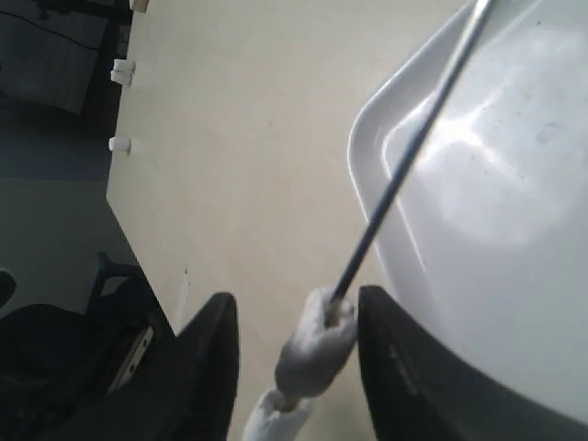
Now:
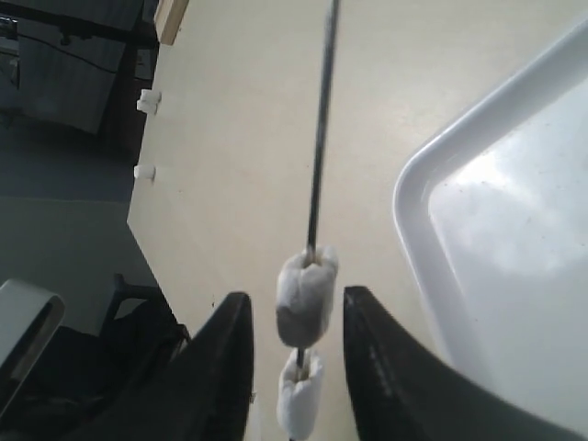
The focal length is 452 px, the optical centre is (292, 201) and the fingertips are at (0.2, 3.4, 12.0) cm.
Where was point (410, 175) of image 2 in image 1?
[363, 121]
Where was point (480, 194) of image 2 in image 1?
[429, 135]
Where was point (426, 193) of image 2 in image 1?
[379, 139]
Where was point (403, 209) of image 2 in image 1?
[357, 158]
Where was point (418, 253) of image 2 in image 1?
[371, 202]
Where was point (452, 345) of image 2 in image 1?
[401, 288]
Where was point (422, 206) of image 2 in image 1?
[374, 152]
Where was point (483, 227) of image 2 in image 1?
[431, 168]
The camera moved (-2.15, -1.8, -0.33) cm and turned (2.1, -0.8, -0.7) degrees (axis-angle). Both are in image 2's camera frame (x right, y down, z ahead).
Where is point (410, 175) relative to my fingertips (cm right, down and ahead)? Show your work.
Same point in image 1: (363, 121)
Lens distortion: small
With the camera's turn undone = (363, 121) rotated by (-2.1, 0.8, 0.7) degrees = (370, 139)
Shift in x = 370 − 410 = -40 px
Pixels from centre = 370 − 292 = 78 px
Depth = (focal length × move right − pixels from centre × move ahead) ÷ shift = (452 × (-2.15) − 78 × (-0.33)) ÷ (-40) = (-971.8 − (-25.74)) ÷ (-40) = -946.06 ÷ (-40) = 23.7 cm
Right of the camera = (x − centre x) × depth ÷ focal length = (410 − 292) × 23.7 ÷ 452 = 6.2 cm
Down from the camera = (y − centre y) × depth ÷ focal length = (175 − 201) × 23.7 ÷ 452 = -1.4 cm
Offset = (right, down, depth) − fingertips = (6.2, -1.4, 23.7) − (0.2, 3.4, 12.0) = (6.0, -4.8, 11.7) cm
Is that point where the fingertips would close? no
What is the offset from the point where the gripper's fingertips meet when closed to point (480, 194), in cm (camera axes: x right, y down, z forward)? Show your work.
Same point in image 1: (429, 135)
Lens distortion: small
With the camera's turn undone = (429, 135) rotated by (-2.1, 0.8, 0.7) degrees = (436, 153)
Shift in x = 436 − 480 = -44 px
Pixels from centre = 436 − 292 = 144 px
Depth = (focal length × move right − pixels from centre × move ahead) ÷ shift = (452 × (-2.15) − 144 × (-0.33)) ÷ (-44) = (-971.8 − (-47.52)) ÷ (-44) = -924.28 ÷ (-44) = 21.0 cm
Right of the camera = (x − centre x) × depth ÷ focal length = (480 − 292) × 21.0 ÷ 452 = 8.7 cm
Down from the camera = (y − centre y) × depth ÷ focal length = (194 − 201) × 21.0 ÷ 452 = -0.3 cm
Offset = (right, down, depth) − fingertips = (8.7, -0.3, 21.0) − (0.2, 3.4, 12.0) = (8.5, -3.7, 9.0) cm
Is that point where the fingertips would close? no
